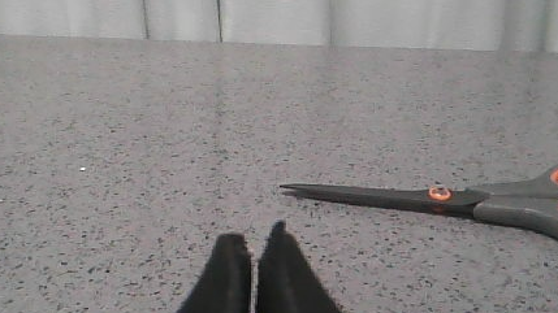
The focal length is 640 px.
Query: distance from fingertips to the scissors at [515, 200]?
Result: 238 mm
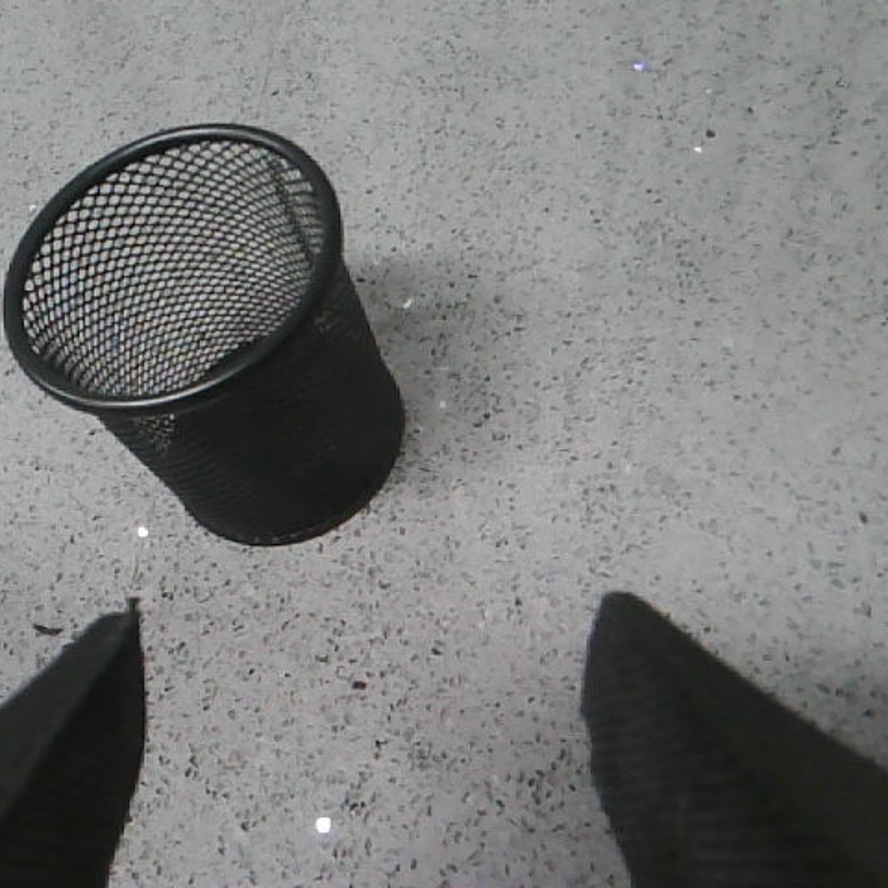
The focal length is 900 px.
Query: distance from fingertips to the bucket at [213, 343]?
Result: 211 mm
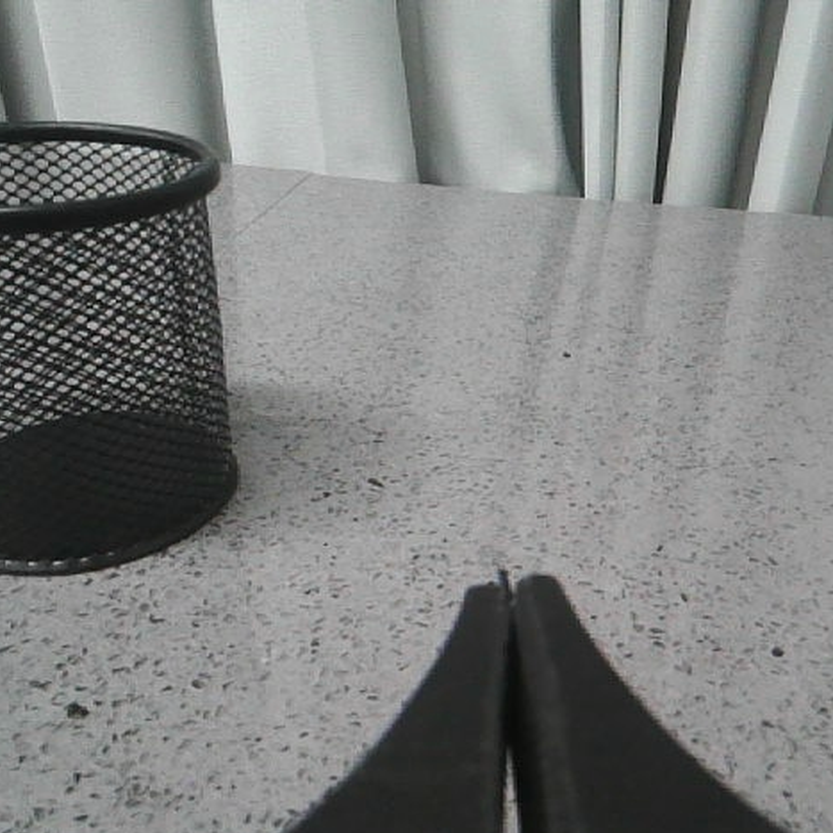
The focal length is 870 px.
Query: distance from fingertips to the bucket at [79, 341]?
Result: 137 mm
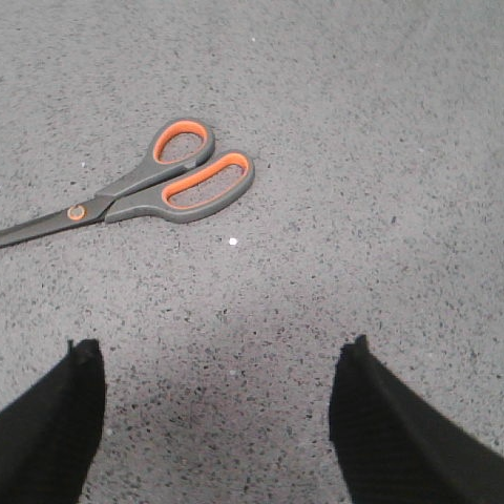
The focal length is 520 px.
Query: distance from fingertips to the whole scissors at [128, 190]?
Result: 235 mm
